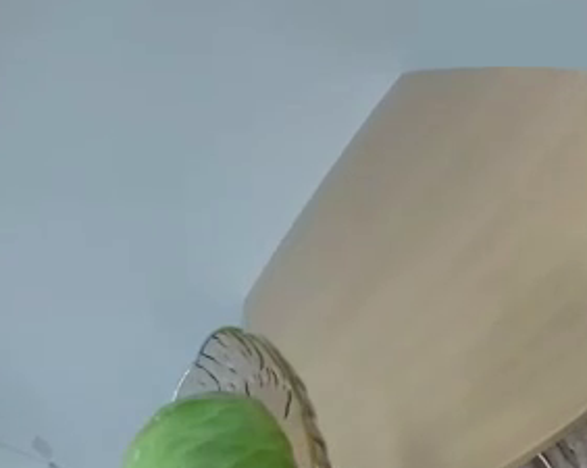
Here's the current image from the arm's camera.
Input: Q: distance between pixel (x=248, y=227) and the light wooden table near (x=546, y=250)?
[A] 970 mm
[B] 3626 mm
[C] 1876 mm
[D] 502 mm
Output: A
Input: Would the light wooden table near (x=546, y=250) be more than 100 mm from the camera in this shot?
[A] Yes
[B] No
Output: A
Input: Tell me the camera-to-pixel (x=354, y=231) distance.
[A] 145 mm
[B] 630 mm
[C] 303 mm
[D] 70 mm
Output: B
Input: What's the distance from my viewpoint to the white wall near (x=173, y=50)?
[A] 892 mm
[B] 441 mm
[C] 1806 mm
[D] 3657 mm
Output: A
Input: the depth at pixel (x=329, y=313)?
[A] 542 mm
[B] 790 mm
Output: A
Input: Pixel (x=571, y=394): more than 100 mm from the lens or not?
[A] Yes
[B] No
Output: A
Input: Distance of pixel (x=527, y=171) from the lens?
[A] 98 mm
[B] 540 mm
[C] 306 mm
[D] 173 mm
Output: C
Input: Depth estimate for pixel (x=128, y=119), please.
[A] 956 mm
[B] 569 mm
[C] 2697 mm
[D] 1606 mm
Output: A
